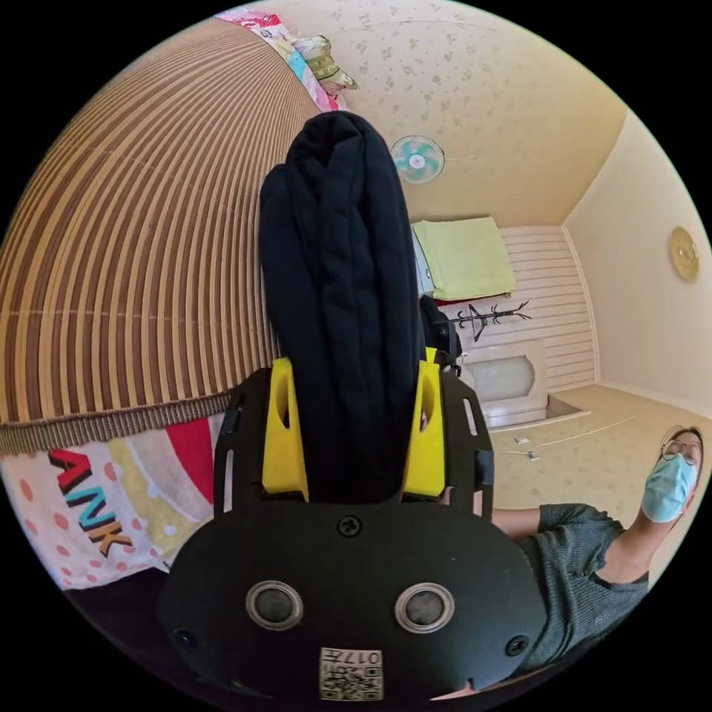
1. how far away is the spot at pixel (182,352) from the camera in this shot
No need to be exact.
Estimated at 0.11 meters.
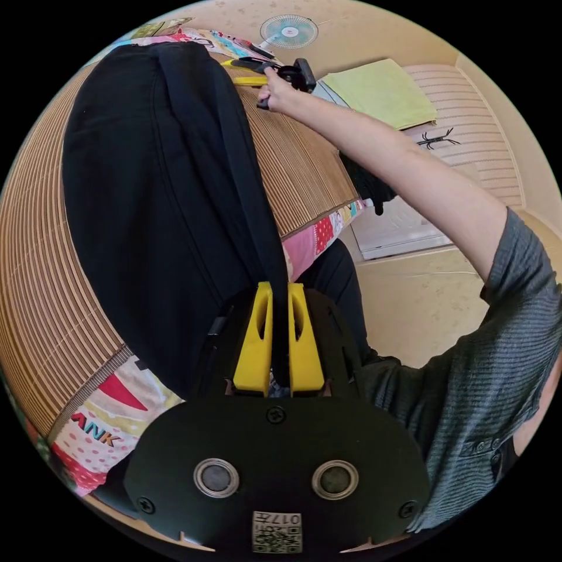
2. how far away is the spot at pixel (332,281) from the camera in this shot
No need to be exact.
Estimated at 0.49 meters.
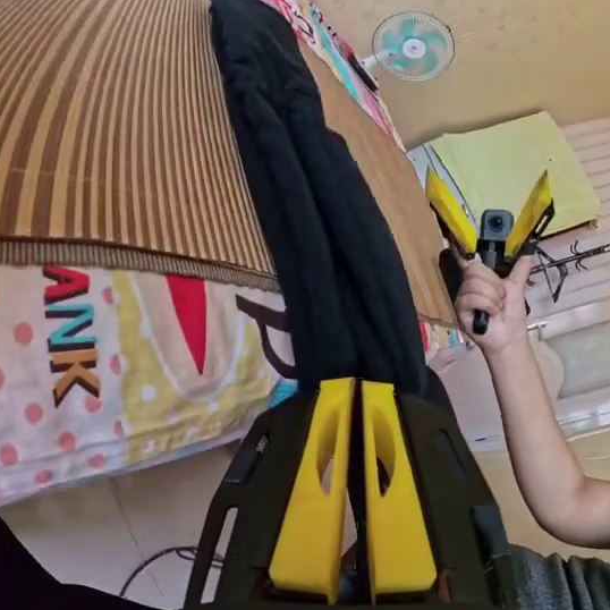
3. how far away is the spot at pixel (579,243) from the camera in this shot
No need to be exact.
Estimated at 1.95 meters.
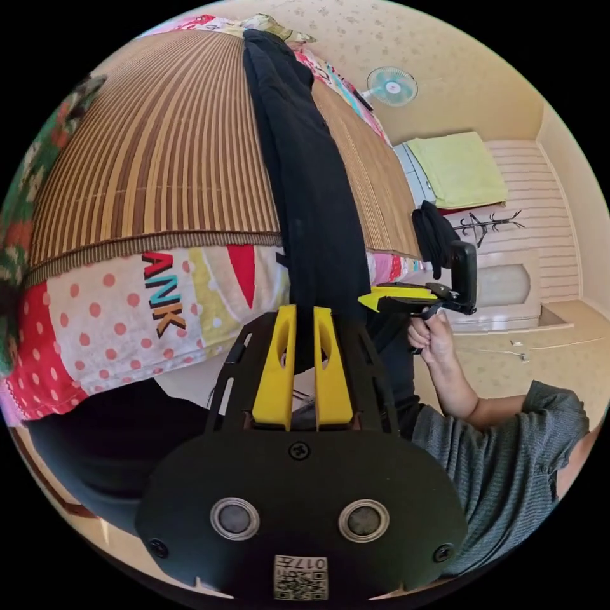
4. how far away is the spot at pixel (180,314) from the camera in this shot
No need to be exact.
Estimated at 0.14 meters.
